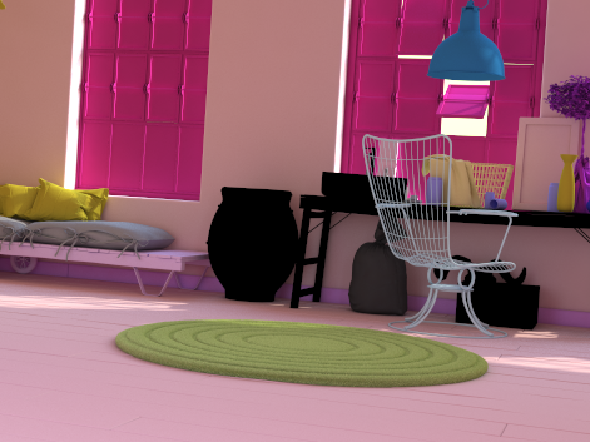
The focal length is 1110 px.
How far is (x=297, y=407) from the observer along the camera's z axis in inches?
169

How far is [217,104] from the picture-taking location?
8.85m

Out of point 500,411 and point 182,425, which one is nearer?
point 182,425

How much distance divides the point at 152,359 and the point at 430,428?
5.15 feet

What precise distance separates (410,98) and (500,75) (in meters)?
1.20

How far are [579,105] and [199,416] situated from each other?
4501 millimetres

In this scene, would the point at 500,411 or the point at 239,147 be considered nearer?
the point at 500,411

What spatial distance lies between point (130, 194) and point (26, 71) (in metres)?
1.38

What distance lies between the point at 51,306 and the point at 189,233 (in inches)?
79.7

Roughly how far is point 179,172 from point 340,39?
5.73 feet

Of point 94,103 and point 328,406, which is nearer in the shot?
point 328,406

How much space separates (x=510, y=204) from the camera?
8.43 m

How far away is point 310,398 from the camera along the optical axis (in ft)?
14.8

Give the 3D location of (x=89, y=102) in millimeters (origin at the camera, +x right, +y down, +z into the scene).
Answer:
(-1757, -1018, 9408)

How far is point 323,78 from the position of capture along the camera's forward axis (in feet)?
28.2

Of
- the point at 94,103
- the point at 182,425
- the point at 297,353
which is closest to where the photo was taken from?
the point at 182,425

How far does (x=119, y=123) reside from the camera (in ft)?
30.6

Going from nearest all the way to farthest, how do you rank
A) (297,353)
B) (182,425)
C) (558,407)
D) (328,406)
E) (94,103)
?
(182,425) → (328,406) → (558,407) → (297,353) → (94,103)

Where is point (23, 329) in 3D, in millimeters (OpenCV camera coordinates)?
(-1459, 585, 5892)

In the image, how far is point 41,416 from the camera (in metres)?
3.79

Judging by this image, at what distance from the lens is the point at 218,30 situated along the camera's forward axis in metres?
8.84

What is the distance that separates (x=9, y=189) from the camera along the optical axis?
29.1 feet

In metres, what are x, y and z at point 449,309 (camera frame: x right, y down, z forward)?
(1.14, 0.66, 8.32)
